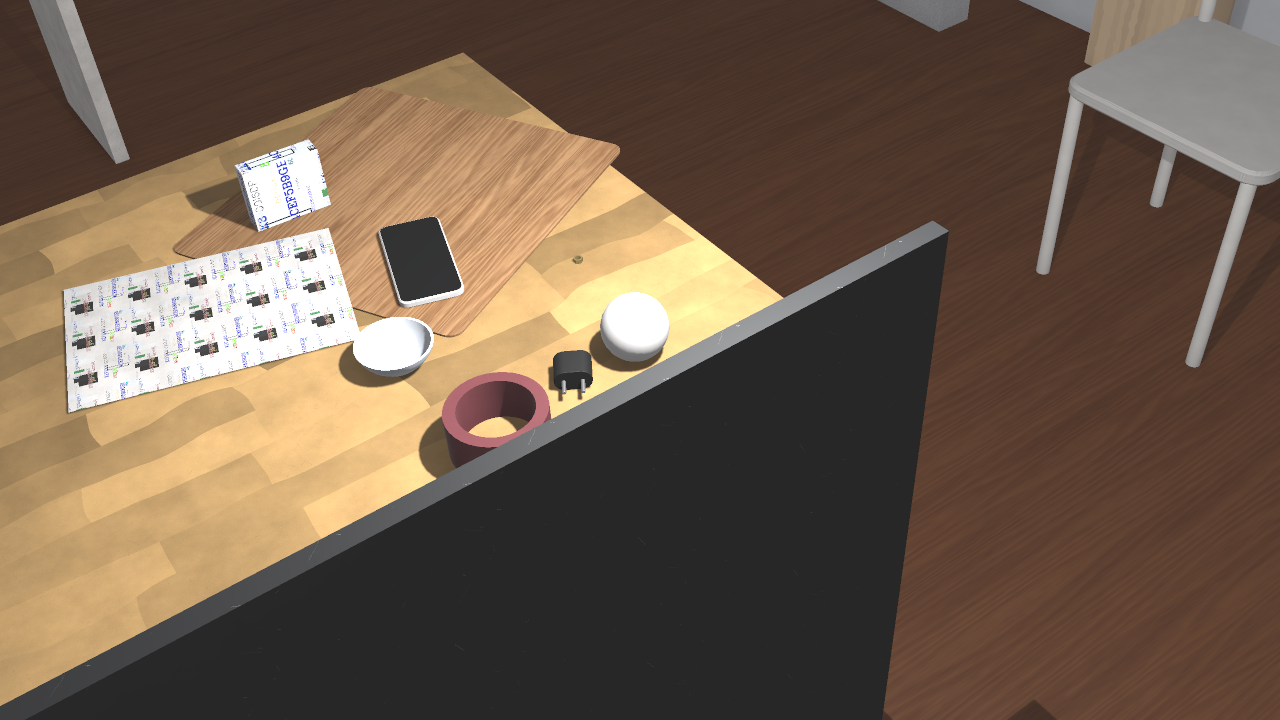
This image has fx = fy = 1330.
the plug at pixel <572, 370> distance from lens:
1.3 m
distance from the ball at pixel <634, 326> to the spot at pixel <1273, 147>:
1.6 m
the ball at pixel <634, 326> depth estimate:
1.3 m
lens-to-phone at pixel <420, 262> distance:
1.5 m
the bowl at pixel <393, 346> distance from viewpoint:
1.4 m
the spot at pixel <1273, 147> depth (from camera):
2.4 m
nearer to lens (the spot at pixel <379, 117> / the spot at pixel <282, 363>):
the spot at pixel <282, 363>
